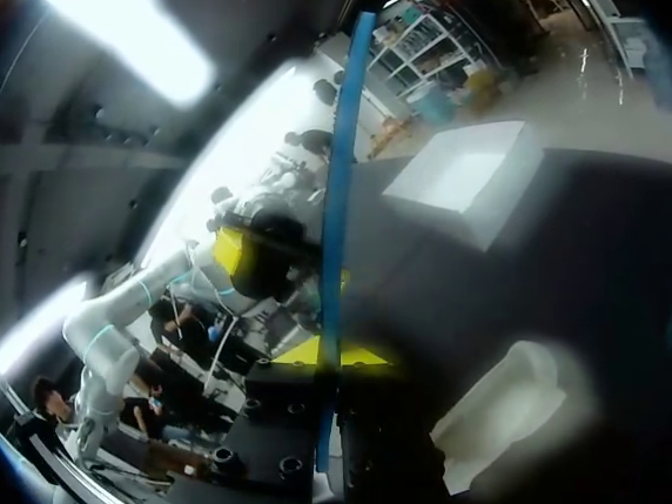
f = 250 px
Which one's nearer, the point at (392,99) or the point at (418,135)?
point at (418,135)
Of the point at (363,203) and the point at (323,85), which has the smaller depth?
point at (363,203)
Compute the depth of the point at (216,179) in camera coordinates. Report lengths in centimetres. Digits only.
389
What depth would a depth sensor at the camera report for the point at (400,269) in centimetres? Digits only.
59
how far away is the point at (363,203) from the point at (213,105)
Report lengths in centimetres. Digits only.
416
